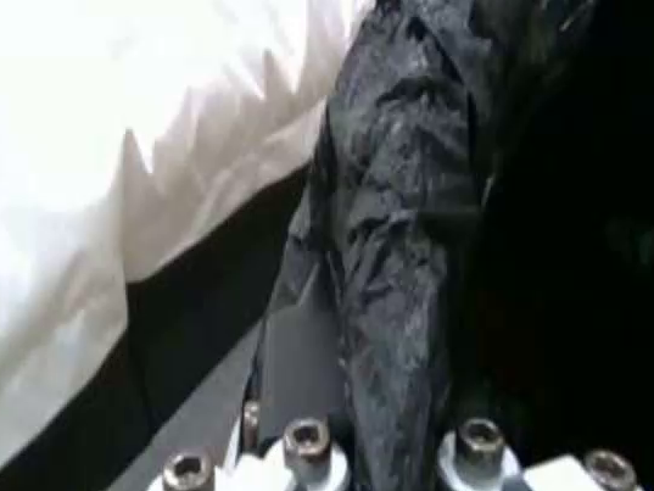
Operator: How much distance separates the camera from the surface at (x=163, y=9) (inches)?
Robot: 17.4 inches
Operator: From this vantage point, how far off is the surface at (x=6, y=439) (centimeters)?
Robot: 34.1 centimeters
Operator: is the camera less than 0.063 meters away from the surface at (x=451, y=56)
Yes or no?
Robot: No
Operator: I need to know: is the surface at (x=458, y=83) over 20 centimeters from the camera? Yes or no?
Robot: No
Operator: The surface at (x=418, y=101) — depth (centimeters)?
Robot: 11.7 centimeters
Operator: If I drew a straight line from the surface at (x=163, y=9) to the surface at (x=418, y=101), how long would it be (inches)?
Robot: 14.6 inches
